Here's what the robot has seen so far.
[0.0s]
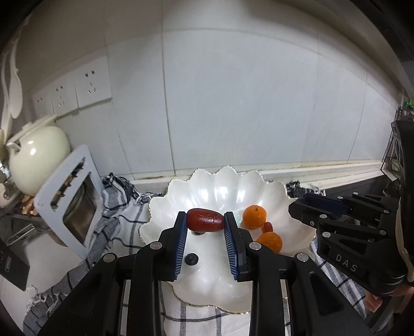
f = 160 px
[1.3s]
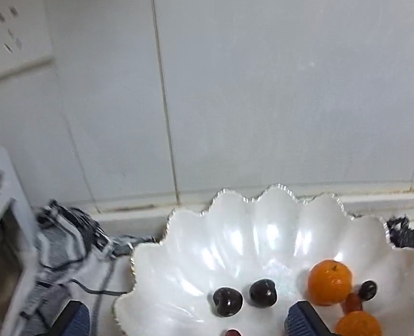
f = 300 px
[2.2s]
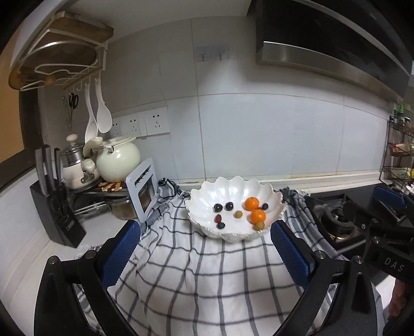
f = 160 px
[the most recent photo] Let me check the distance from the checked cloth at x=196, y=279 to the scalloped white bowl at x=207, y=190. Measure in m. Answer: Best guess: 0.299 m.
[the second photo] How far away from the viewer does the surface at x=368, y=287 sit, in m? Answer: Roughly 0.249 m.
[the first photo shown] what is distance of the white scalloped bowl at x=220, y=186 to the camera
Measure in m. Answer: Close to 0.343 m.
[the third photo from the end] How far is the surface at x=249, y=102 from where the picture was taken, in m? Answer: Roughly 0.282 m.
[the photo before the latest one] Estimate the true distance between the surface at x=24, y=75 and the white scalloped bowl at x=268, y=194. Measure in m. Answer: They're about 0.304 m apart.
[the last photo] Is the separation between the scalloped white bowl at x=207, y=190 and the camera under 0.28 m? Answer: No
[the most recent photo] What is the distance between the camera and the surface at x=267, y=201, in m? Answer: The surface at x=267, y=201 sits about 0.477 m away.
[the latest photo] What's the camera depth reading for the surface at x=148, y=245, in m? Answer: Looks like 0.376 m.
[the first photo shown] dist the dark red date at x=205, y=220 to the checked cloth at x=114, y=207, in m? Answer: Around 0.270 m.
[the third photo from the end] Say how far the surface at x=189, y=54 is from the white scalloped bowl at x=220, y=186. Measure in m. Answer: Around 0.273 m, point to point.
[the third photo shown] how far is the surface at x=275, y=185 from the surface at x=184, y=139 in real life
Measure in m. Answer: They're about 0.382 m apart.
